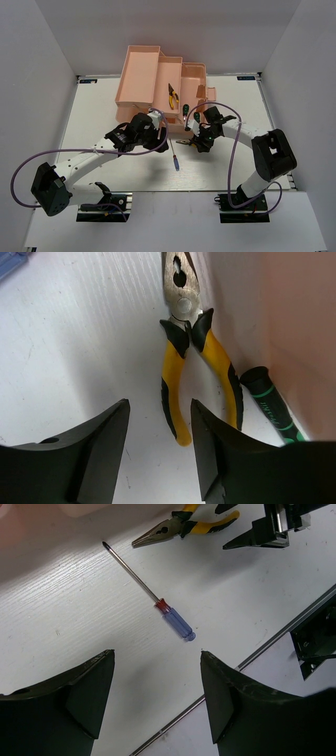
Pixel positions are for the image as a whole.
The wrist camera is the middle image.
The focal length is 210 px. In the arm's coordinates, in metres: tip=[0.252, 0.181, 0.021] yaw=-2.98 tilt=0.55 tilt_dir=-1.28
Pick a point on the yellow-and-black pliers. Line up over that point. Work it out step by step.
Yellow-and-black pliers: at (177, 341)
Spot straight below the gripper: (159, 402)
Gap right in the picture ≈ 0.012 m
Gap up in the picture ≈ 0.046 m
Picture right, in the arm's axes = (cos(yaw), sin(yaw)) = (cos(-2.98), sin(-2.98)) = (-0.987, -0.161)
Picture up, in the arm's axes = (-sin(yaw), cos(yaw)) = (0.161, -0.987)
Move = gap right · picture right + gap up · picture up = 0.012 · (-0.987, -0.161) + 0.046 · (0.161, -0.987) = (-0.004, -0.047) m
Target = tip + move = (0.252, 0.181) + (-0.004, -0.047) = (0.248, 0.134) m
Distance to move = √((-0.004)² + (-0.047)²) = 0.047 m
Already lined up (within 0.02 m)? 0.047 ≥ 0.02, so no
